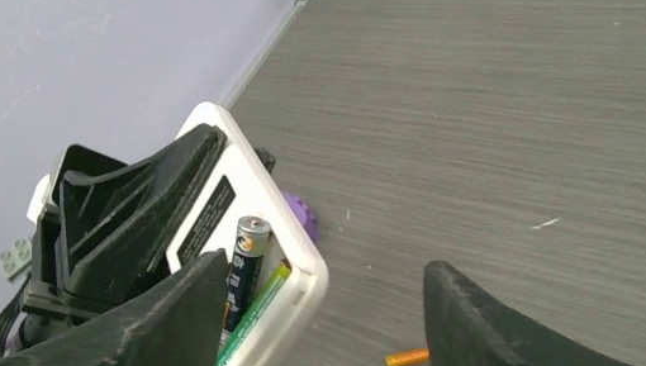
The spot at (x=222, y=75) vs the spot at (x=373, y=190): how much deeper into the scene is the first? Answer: approximately 252mm
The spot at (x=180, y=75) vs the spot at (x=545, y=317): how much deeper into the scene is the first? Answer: approximately 331mm
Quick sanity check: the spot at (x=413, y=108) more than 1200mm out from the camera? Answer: no
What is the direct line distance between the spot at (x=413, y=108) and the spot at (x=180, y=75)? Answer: approximately 330mm
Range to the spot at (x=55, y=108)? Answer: approximately 618mm
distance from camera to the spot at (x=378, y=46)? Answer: approximately 698mm
